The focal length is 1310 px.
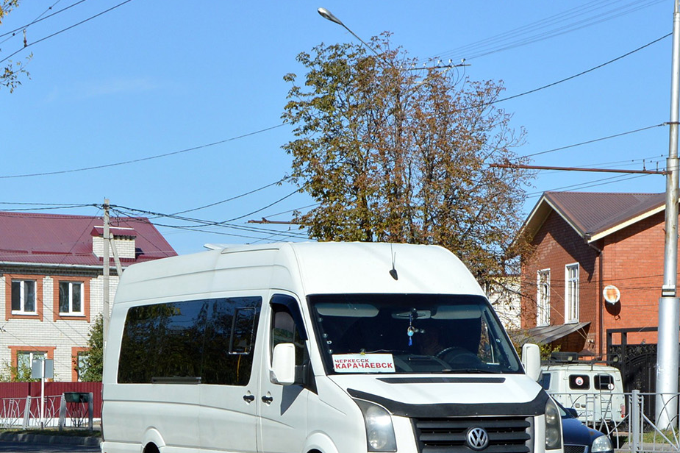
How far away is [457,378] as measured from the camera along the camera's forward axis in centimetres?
1087

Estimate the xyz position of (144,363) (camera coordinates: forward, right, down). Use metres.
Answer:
(14.14, -2.11, 1.48)

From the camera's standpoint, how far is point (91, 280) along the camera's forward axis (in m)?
65.5

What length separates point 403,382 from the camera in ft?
35.1

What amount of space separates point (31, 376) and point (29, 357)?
1705 mm

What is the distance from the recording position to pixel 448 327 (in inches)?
454

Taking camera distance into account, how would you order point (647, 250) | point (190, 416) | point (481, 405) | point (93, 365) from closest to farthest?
point (481, 405) < point (190, 416) < point (647, 250) < point (93, 365)

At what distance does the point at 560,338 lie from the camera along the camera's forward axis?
47.1 metres

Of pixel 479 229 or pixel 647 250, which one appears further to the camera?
pixel 647 250

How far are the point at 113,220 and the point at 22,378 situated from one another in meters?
11.8

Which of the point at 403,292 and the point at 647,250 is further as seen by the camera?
the point at 647,250

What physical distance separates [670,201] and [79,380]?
41140mm

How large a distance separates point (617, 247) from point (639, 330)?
5.52 meters

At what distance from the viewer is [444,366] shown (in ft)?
36.4

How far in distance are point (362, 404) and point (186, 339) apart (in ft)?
11.3

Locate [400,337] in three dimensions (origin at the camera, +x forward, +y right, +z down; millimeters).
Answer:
(11277, 521, 963)

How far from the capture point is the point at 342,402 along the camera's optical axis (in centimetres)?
1049

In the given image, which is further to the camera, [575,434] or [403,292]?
[575,434]

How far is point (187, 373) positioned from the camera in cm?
1314

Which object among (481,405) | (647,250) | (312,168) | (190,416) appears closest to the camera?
(481,405)

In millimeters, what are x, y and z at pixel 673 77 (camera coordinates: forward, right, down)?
(26372, 6724, -3006)

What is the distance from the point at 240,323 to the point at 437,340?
2.06m

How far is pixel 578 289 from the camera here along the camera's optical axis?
160 feet
